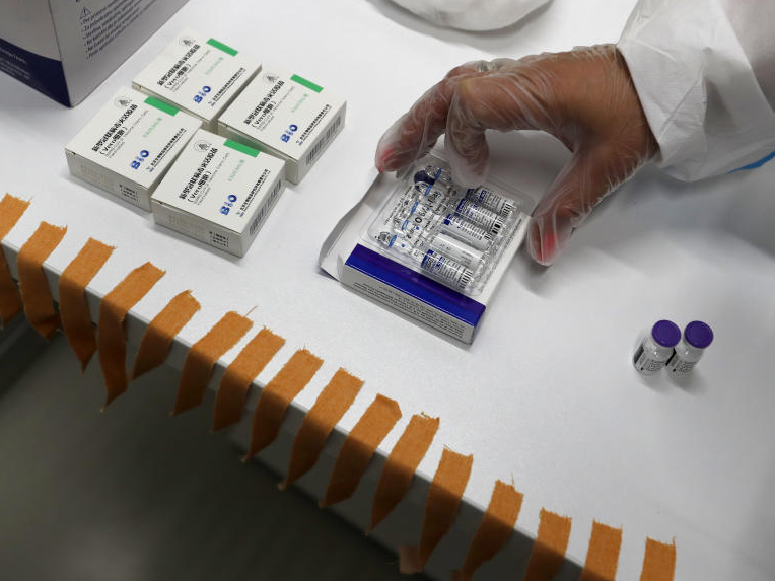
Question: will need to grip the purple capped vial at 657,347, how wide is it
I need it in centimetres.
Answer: 1.6 cm

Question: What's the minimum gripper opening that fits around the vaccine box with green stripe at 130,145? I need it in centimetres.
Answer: 5.0 cm

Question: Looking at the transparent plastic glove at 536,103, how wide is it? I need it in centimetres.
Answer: 10.3 cm

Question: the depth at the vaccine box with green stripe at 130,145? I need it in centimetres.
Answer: 55.5 cm

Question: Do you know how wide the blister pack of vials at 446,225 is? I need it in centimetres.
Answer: 7.0 cm

